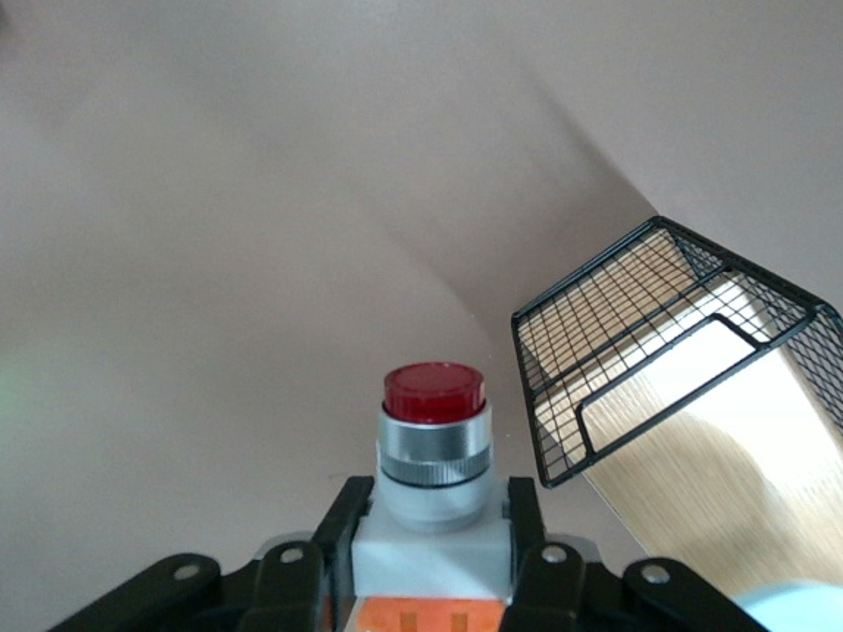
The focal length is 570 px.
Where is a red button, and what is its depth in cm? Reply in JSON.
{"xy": [435, 391], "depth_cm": 12.7}
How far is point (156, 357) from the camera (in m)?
0.53
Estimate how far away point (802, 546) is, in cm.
38.7
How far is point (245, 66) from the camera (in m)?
0.45
